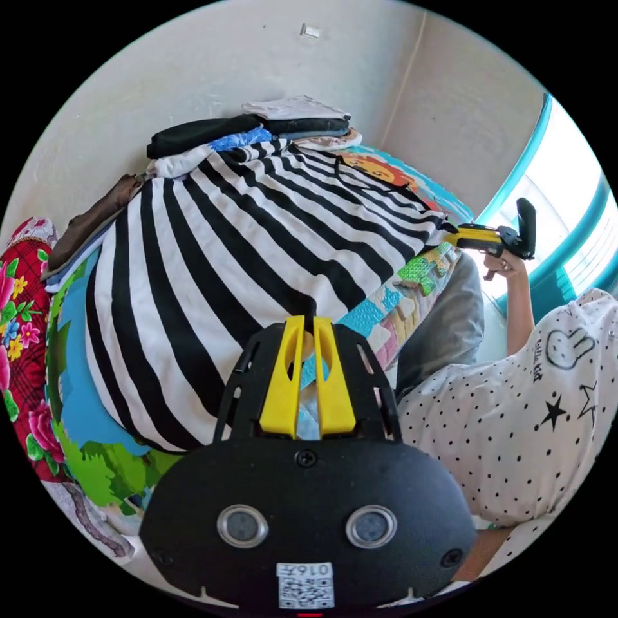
Input: So is the point at (187, 436) further from the camera than 100 mm, would you say?
Output: yes
Input: what depth is the point at (364, 396) at
In mm, please. Leave out the unit.
Output: 70
Input: Which is nearer to the camera, would you say: the point at (309, 170) or the point at (410, 398)?
Output: point at (410, 398)
Input: Check if the point at (328, 331) is closer to camera than the point at (417, 203).
Output: yes
